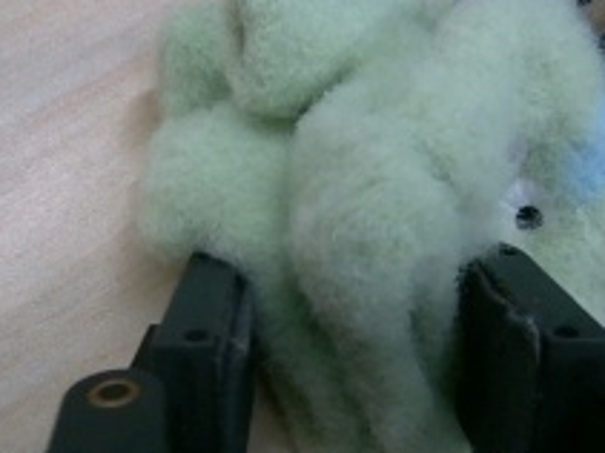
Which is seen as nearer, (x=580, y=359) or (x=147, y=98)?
(x=580, y=359)

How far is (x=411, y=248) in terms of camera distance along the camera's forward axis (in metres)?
0.076

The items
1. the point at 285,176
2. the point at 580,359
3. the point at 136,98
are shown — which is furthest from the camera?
the point at 136,98

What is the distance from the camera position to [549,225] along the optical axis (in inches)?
3.66

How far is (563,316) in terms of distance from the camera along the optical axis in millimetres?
70

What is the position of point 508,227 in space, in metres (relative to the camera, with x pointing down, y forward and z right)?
(0.000, 0.091, 0.030)

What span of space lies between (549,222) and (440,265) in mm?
23

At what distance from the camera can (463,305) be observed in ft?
0.279

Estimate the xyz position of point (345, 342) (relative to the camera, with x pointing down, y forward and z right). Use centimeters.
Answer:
(1.5, 8.1, 0.6)

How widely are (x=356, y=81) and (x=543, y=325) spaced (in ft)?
0.133

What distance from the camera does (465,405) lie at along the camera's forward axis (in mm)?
85

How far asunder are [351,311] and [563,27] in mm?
60

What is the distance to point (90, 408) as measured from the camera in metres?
0.062

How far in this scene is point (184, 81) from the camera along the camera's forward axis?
102mm

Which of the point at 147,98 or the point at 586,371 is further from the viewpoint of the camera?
the point at 147,98

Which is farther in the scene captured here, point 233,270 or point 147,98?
point 147,98

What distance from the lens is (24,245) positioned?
101mm

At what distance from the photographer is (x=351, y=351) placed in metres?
0.081

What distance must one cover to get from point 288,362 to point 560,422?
0.120 feet

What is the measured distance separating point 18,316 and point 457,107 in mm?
74

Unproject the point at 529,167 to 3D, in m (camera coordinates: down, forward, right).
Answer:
(-0.009, 0.092, 0.033)

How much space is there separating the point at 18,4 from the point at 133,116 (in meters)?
0.029

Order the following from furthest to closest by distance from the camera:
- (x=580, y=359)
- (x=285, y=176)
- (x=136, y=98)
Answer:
(x=136, y=98), (x=285, y=176), (x=580, y=359)
